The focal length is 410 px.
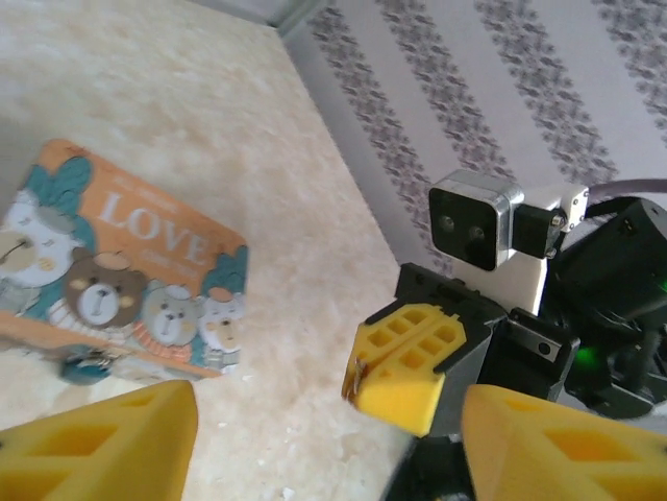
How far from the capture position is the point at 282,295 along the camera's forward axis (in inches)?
19.53

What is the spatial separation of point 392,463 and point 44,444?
53.5 cm

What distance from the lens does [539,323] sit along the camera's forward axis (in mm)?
207

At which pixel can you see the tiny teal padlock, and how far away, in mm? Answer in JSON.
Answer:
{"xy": [82, 365], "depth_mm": 274}

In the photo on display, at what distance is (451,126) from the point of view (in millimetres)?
732

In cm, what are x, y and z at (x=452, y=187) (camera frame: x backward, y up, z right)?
(-20.4, 3.3, 6.3)

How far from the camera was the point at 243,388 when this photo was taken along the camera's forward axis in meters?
0.400

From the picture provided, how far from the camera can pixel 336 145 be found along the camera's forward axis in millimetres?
772

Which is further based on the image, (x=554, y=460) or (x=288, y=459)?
(x=288, y=459)

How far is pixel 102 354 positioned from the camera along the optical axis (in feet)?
0.869

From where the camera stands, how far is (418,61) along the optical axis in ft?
2.396

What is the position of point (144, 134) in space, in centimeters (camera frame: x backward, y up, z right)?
(-43.0, 12.6, -19.2)

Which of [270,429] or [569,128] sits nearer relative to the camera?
[270,429]

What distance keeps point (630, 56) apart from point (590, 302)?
1.795 ft

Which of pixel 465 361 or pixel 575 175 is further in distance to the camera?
pixel 575 175

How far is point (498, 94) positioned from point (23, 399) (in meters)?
0.737

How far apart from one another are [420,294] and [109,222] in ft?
0.699

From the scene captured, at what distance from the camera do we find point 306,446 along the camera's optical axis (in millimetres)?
431
